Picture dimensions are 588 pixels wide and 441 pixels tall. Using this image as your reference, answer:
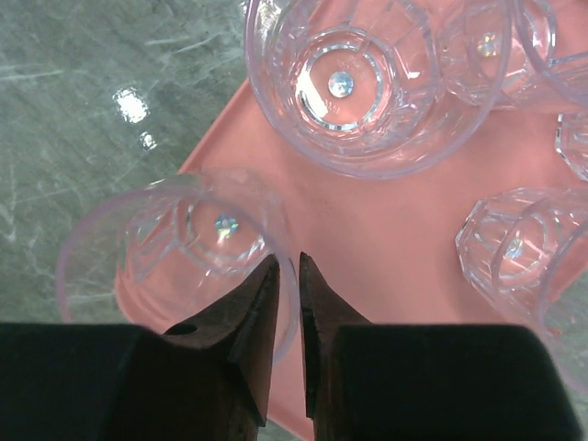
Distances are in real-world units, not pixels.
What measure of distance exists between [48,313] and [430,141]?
0.836ft

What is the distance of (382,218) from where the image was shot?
214mm

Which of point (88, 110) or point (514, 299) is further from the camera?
point (514, 299)

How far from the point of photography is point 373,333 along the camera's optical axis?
33mm

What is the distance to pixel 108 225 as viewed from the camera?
210 millimetres

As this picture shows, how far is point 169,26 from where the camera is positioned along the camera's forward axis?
0.19 metres

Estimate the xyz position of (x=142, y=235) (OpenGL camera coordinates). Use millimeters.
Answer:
(-90, -10, -205)

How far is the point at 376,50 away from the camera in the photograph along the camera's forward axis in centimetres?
19.4

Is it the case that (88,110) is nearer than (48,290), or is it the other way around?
(88,110)

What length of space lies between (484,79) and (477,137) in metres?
0.03

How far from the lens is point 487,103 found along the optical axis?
196mm

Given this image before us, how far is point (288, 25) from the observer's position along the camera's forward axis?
0.19m

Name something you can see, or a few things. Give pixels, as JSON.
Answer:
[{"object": "clear glass", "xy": [175, 243]}]

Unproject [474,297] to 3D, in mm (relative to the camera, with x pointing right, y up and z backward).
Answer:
(108, -49, -224)

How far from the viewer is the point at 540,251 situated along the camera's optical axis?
0.710 feet

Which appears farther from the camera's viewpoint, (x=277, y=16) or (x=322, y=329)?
(x=277, y=16)

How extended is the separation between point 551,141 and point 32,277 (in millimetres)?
320

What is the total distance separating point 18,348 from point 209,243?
176 mm
